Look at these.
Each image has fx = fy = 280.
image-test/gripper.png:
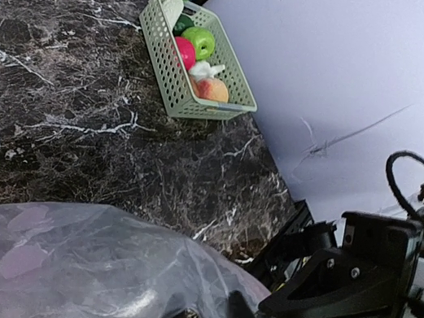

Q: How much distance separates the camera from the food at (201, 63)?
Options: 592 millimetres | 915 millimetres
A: 592 millimetres
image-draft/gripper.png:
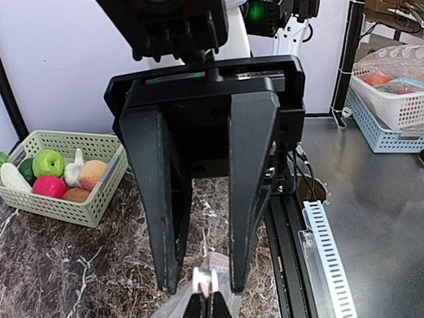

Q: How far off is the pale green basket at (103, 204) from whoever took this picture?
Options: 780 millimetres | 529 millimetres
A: 529 millimetres
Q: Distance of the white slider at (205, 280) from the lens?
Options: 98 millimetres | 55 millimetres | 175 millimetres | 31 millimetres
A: 98 millimetres
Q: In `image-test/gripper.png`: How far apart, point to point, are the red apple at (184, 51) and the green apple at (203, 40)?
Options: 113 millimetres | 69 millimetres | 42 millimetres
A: 69 millimetres
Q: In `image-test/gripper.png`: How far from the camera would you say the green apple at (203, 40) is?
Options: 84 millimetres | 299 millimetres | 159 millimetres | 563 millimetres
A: 563 millimetres
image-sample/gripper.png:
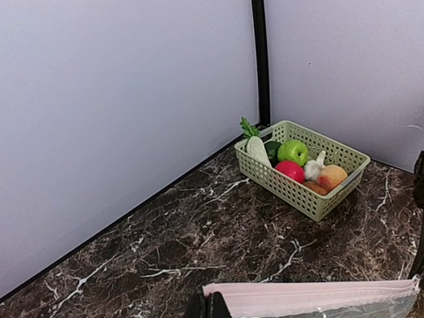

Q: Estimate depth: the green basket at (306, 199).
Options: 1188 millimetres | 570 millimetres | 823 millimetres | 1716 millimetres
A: 570 millimetres
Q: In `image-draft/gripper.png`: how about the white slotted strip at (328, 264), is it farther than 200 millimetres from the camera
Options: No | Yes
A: Yes
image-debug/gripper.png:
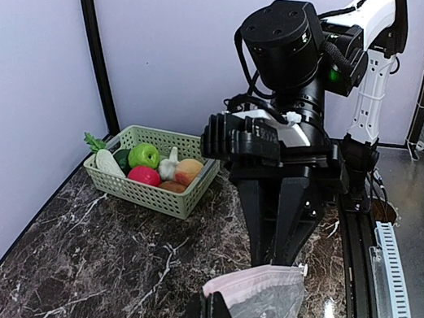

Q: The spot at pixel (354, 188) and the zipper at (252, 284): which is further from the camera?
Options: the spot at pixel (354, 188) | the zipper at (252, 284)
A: the spot at pixel (354, 188)
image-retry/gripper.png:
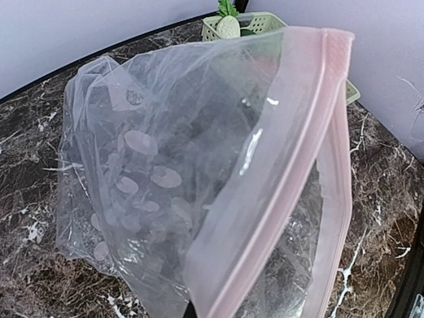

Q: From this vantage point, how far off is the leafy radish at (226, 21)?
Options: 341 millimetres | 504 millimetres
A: 504 millimetres
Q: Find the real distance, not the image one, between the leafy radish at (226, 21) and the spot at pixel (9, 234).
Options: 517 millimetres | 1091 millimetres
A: 517 millimetres
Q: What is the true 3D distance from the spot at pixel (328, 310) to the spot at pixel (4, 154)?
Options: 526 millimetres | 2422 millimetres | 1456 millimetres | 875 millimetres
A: 526 millimetres
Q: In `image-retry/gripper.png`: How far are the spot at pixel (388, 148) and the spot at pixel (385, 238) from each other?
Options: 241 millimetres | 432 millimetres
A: 241 millimetres
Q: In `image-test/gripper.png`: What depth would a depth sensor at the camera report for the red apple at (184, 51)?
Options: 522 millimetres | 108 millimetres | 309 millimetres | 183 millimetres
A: 522 millimetres
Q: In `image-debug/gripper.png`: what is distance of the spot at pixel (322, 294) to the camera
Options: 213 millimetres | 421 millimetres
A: 421 millimetres
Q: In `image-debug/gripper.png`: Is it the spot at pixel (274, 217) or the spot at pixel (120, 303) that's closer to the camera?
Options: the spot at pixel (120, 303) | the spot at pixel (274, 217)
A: the spot at pixel (274, 217)
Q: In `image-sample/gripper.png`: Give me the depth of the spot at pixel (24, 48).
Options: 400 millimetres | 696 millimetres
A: 400 millimetres
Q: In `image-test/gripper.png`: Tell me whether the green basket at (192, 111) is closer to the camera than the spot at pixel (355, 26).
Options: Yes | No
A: Yes
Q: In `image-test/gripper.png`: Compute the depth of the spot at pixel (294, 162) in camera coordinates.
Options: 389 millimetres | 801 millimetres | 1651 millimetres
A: 801 millimetres
